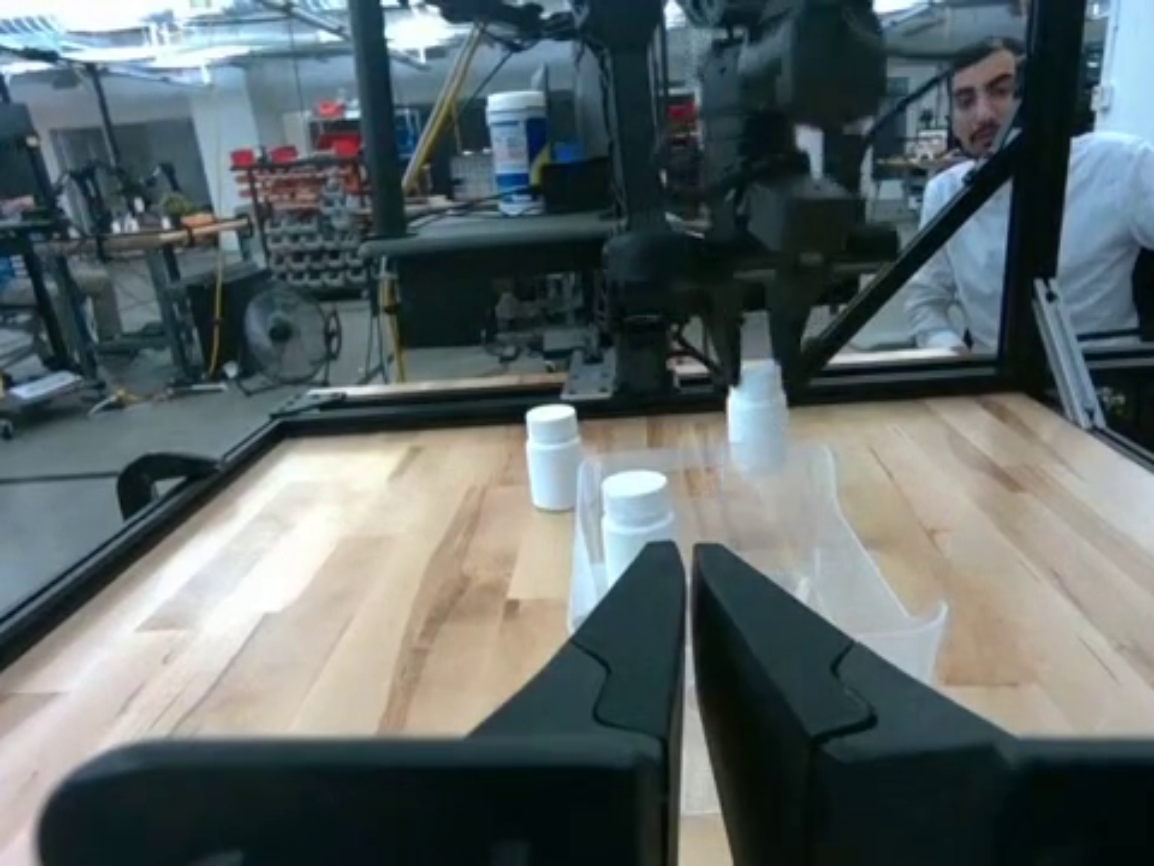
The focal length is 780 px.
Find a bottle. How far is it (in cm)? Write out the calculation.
Position in the image: (551, 419)
Endpoints: (554, 405), (554, 511)
Size in the image = 511 − 405 = 106 px
True size ≈ 7.8 cm
Distance from the camera = focal length × true size ÷ size in the image = 780 × 7.8 ÷ 106 = 57.4 cm
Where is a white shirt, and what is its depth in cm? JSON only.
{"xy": [1145, 203], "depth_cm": 92.0}
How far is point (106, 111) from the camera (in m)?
3.727
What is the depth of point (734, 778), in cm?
8.1
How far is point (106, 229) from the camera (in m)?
3.396
